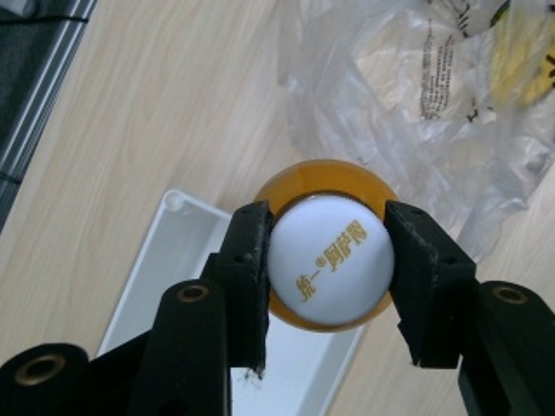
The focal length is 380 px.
depth reading for pixel (x=316, y=281): 0.09m
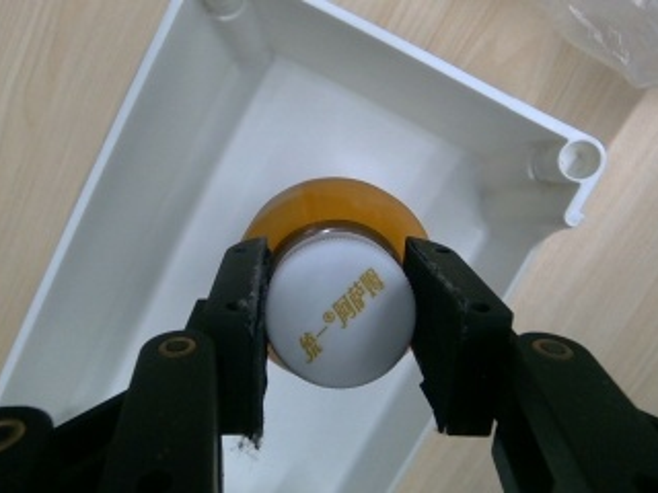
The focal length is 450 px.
depth reading for pixel (x=286, y=399): 0.28m
